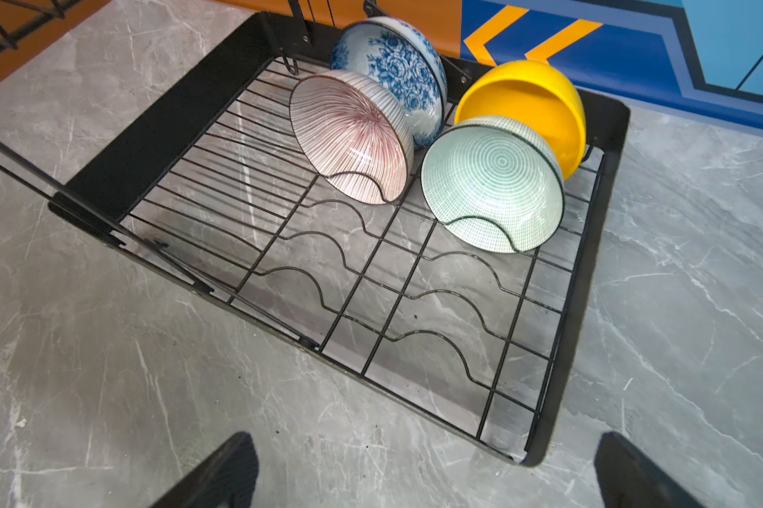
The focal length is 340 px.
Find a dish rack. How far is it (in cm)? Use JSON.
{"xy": [444, 322], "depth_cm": 28.2}
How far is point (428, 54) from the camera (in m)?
0.27
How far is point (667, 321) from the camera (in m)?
0.28
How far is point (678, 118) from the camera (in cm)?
37.4
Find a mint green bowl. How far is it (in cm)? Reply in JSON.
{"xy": [494, 194], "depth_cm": 29.6}
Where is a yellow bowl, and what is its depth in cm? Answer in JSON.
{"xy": [543, 105], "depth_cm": 27.7}
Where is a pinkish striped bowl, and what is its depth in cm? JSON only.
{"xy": [348, 115], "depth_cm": 31.7}
